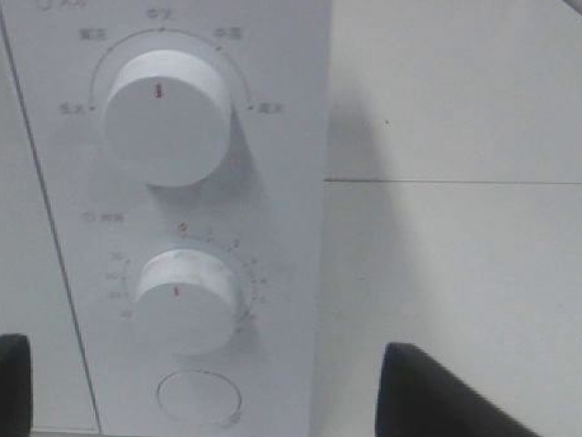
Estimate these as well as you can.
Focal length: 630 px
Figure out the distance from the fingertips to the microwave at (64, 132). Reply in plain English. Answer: That's about 104 mm.
